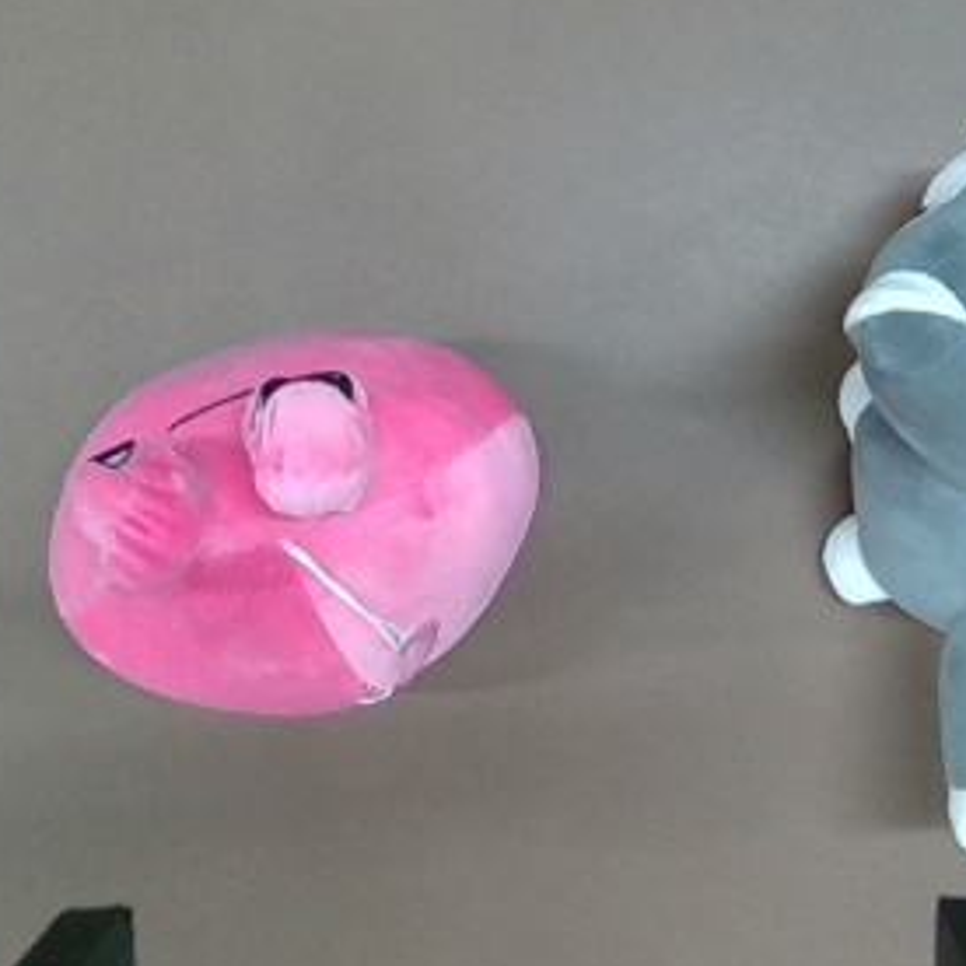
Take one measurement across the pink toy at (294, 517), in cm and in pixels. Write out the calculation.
Physical size ≈ 13.8 cm
Endpoints: (294, 337), (294, 712)
Size in pixels = 712 − 337 = 375 px
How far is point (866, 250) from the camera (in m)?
0.600
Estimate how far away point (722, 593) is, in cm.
61.0
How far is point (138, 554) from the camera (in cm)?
41.7
